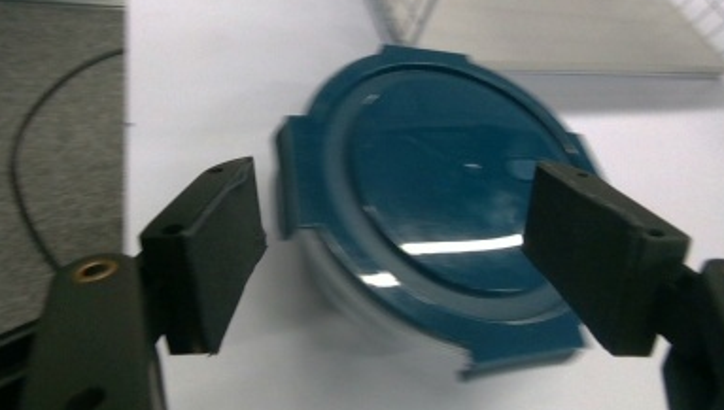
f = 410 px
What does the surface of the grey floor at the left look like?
It has a speckled, carpet-like texture.
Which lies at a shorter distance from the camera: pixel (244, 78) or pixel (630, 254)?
pixel (630, 254)
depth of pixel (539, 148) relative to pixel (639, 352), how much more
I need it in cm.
11.7
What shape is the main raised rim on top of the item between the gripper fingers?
The rim is round.
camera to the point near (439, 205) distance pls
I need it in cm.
16.2
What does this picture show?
A robot gripper's two black fingers are positioned around a container with a blue clip-on lid on a white surface.
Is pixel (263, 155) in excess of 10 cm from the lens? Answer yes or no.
Yes
